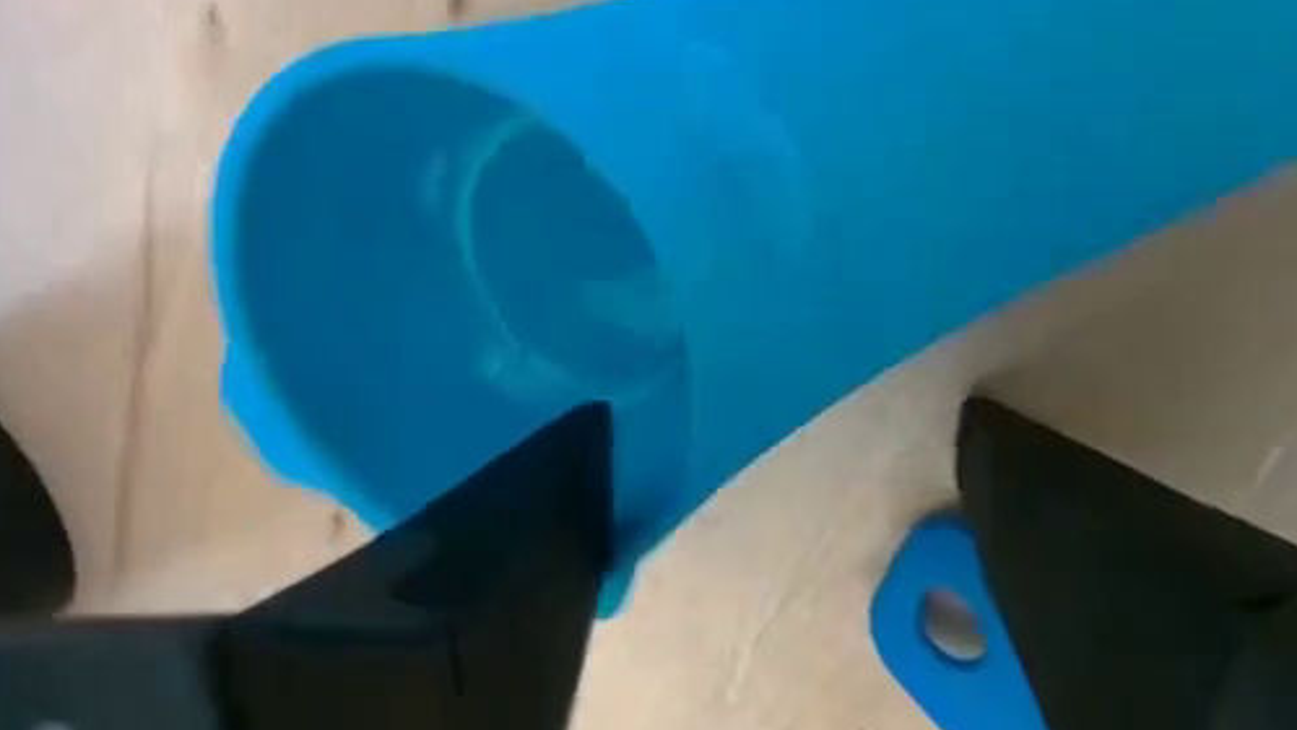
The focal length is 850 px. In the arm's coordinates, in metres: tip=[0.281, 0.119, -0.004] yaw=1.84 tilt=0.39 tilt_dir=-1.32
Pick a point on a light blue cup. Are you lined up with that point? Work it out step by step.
Light blue cup: at (656, 201)
Going straight down, the gripper lands at: (801, 445)
Error right in the image ~ -0.003 m
Error up in the image ~ 0.039 m
Image right, in the arm's axes = (cos(yaw), sin(yaw)) = (cos(1.84), sin(1.84)) = (-0.266, 0.964)
Image up, in the arm's axes = (-sin(yaw), cos(yaw)) = (-0.964, -0.266)
Move = error right * image right + error up * image up = -0.003 * (-0.266, 0.964) + 0.039 * (-0.964, -0.266) = (-0.037, -0.013) m
Goal = tip + move = (0.281, 0.119) + (-0.037, -0.013) = (0.244, 0.106) m
Distance to move = sqrt((-0.037)**2 + (-0.013)**2) = 0.039 m
Lined up (within 0.02 m)? 0.039 >= 0.02, so no
